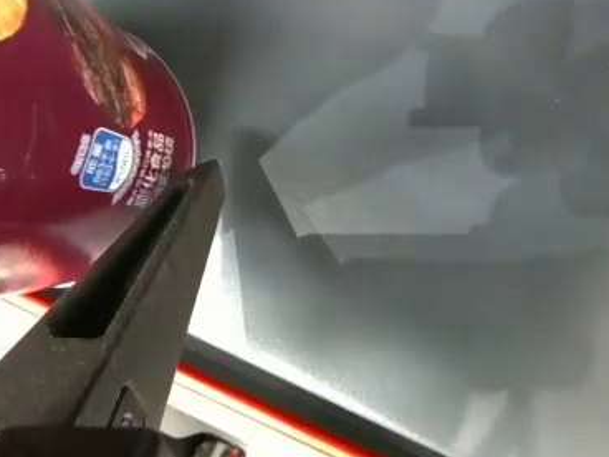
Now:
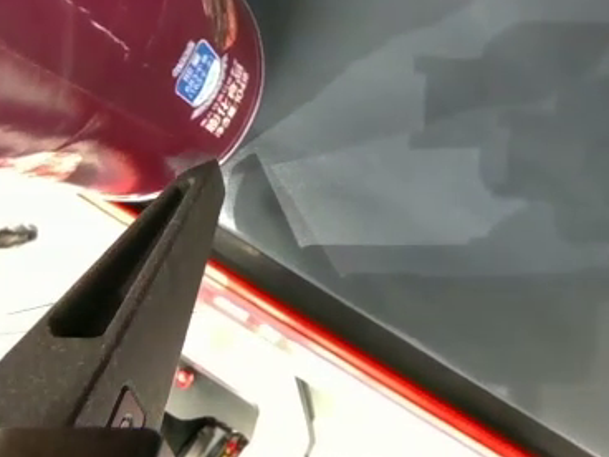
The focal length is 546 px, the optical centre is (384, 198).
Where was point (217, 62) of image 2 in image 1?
[126, 142]
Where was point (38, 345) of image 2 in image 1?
on the gripper
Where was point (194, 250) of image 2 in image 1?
on the gripper
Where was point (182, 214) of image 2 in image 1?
on the gripper
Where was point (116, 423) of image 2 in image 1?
on the gripper
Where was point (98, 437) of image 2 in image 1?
on the gripper
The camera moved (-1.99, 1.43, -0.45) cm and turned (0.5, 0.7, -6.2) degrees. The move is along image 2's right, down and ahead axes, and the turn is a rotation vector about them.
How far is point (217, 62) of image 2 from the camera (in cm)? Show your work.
Same point in image 1: (126, 142)
Lens distortion: small
Without the rotation = (126, 142) rotated by (-0.5, -0.7, 6.2) degrees = (125, 118)
Shift in x = 125 - 217 = -92 px
Pixels from centre = 125 - 384 = -259 px
Depth = (focal length × move right - pixels from centre × move ahead) / shift = (546 × (-1.99) - (-259) × (-0.45)) / (-92) = (-1086.54 - 116.55) / (-92) = -1203.09 / (-92) = 13.1 cm
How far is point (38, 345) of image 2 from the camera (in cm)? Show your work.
Same point in image 1: it moves with the camera, so can't triangulate
Depth ≈ 7.5 cm
